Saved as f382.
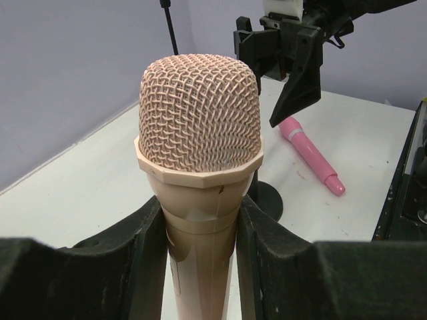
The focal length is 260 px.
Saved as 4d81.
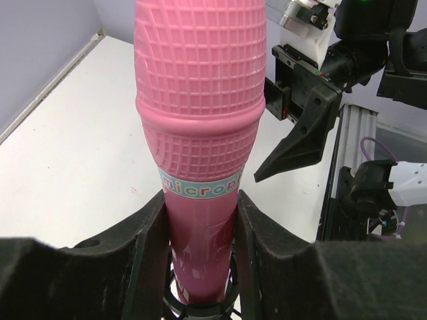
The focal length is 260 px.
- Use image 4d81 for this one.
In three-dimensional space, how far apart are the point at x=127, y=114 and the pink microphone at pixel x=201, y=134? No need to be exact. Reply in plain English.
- ~602 mm
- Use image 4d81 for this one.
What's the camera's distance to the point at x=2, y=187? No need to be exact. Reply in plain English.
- Depth: 523 mm.
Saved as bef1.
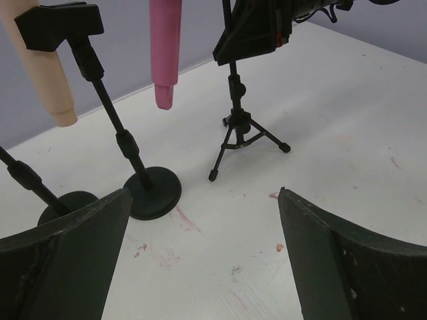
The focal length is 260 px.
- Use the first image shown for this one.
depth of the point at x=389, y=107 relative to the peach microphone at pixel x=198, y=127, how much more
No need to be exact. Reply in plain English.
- By about 589 mm.
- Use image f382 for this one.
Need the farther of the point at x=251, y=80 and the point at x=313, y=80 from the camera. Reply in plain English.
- Farther: the point at x=313, y=80
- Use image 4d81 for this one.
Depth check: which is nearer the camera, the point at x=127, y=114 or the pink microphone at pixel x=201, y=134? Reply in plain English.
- The pink microphone at pixel x=201, y=134 is closer.
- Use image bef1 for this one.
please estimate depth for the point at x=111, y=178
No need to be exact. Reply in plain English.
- The camera is 515 mm from the point at x=111, y=178.
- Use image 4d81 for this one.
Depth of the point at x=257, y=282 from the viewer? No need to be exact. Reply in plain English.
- Its depth is about 72 mm.
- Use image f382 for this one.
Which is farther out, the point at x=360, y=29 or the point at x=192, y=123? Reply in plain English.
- It's the point at x=360, y=29.
